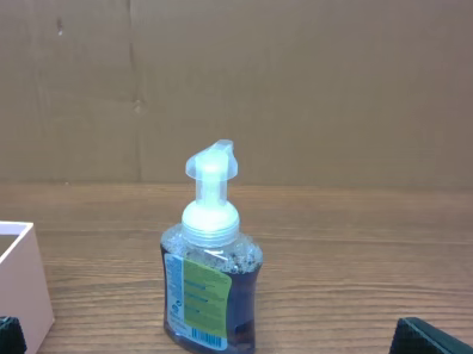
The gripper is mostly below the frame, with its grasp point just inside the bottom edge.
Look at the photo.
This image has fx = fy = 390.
Tell me the sideways offset of the bottle located at 212,255 relative to the end effector.
0.6 cm to the right
